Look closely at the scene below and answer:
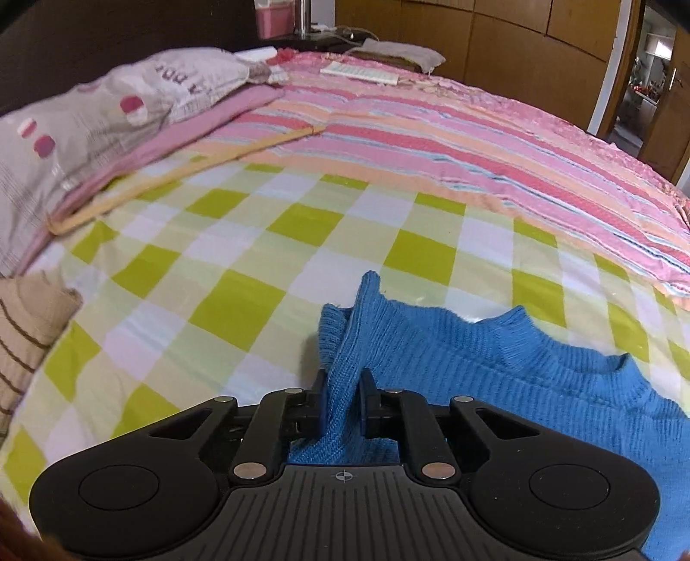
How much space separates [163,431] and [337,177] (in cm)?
34.6

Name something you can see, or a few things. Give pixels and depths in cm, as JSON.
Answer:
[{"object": "pink striped blanket", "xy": [475, 143], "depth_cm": 46.2}, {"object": "grey pillow", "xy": [99, 112], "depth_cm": 31.1}]

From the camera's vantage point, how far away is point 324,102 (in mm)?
564

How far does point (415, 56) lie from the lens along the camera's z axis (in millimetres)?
890

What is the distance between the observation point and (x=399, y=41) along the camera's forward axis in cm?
145.0

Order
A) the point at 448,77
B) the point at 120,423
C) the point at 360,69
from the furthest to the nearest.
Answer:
the point at 448,77 > the point at 360,69 > the point at 120,423

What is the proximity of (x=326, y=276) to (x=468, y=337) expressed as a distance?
0.117 m

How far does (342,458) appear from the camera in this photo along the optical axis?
120mm

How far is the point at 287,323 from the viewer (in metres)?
0.223

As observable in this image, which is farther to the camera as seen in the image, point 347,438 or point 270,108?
point 270,108

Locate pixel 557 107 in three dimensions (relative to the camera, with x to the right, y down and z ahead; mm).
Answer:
(1249, -1127, 1341)

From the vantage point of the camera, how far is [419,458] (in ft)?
0.200

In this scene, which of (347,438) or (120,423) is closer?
(347,438)

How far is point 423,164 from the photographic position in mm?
397

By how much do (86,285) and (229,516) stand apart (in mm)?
302

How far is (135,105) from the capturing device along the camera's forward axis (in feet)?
1.178

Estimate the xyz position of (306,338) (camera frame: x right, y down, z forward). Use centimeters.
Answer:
(-2.7, 2.7, 21.6)

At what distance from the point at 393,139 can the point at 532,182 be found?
0.723ft
